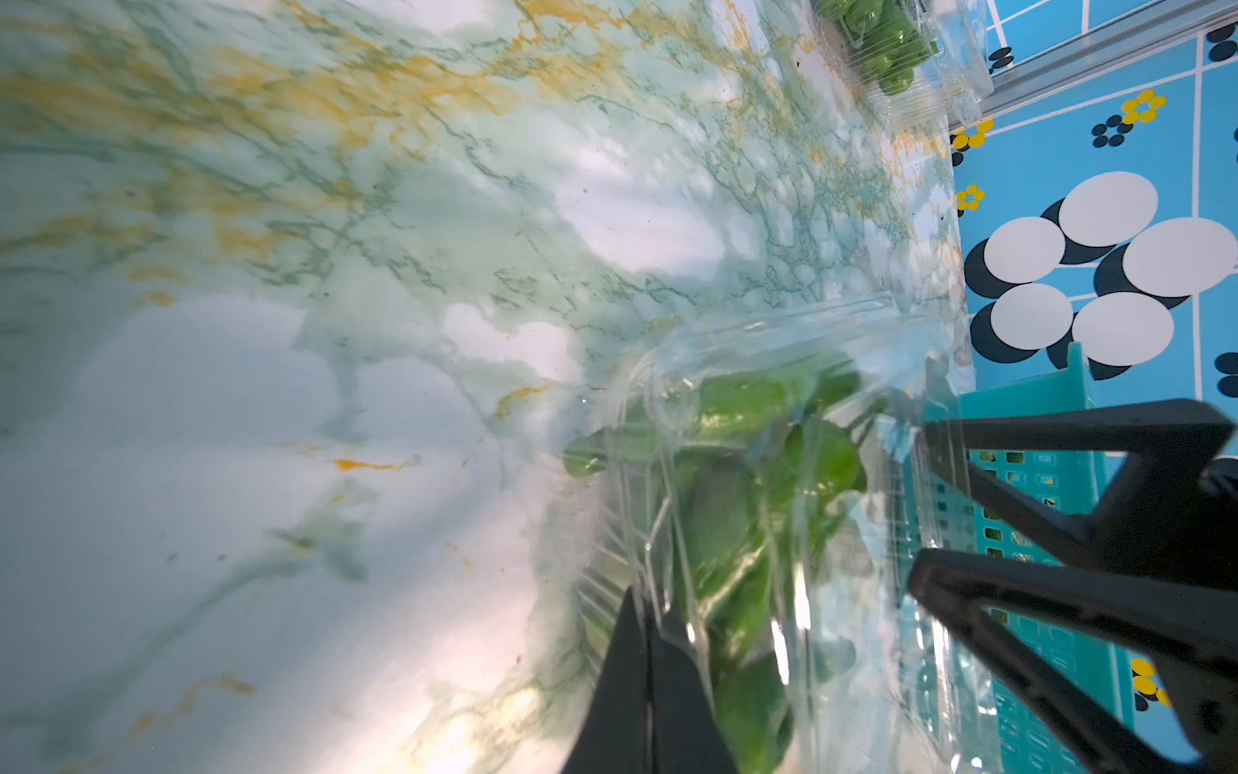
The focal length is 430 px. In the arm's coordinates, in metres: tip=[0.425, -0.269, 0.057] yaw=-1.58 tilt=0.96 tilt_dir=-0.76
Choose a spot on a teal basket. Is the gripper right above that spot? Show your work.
Teal basket: at (1059, 388)
Where the gripper would land: (539, 569)
Offset right in the picture ~ 0.260 m
Offset up in the picture ~ 0.060 m
Picture right, in the arm's axes = (cos(yaw), sin(yaw)) = (cos(-1.58), sin(-1.58)) = (-0.009, -1.000)
Picture up, in the arm's axes = (-sin(yaw), cos(yaw)) = (1.000, -0.009)
Move = offset right * picture right + offset up * picture up = 0.260 * (-0.009, -1.000) + 0.060 * (1.000, -0.009) = (0.058, -0.261) m
Goal = tip + move = (0.425, -0.269) + (0.058, -0.261) = (0.483, -0.530) m
Length of the move = sqrt(0.058**2 + (-0.261)**2) = 0.267 m
Lined up (within 0.02 m)? 0.267 >= 0.02, so no
